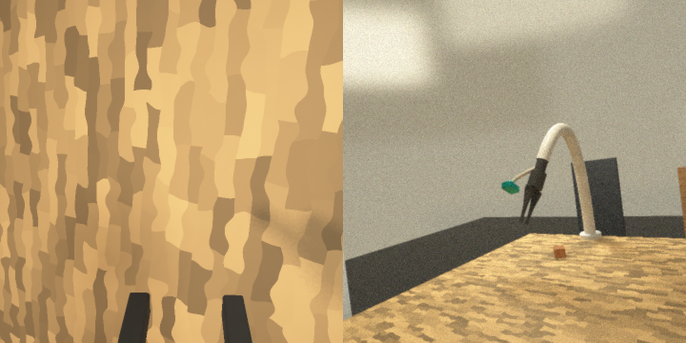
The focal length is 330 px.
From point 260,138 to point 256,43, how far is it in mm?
71

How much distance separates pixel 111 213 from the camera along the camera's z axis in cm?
33.7

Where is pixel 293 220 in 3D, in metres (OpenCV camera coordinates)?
(0.093, 0.037, 0.246)

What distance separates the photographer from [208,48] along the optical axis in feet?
0.859

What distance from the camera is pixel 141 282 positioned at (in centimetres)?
32.9

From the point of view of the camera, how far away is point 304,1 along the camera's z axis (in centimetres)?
22.3

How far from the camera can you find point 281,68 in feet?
0.775

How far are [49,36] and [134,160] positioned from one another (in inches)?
6.37

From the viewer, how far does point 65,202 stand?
0.368 meters

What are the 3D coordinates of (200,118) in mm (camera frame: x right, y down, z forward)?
(24, -44, 274)

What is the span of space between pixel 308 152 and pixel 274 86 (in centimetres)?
5.5

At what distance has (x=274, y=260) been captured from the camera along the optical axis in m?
0.258

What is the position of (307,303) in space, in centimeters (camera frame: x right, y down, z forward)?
(10.5, 10.2, 24.9)

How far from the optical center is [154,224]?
312 millimetres

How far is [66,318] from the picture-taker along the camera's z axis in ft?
1.293

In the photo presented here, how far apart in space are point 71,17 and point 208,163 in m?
0.201

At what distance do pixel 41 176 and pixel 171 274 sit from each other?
0.189 metres

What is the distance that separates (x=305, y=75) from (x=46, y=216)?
31.2 centimetres
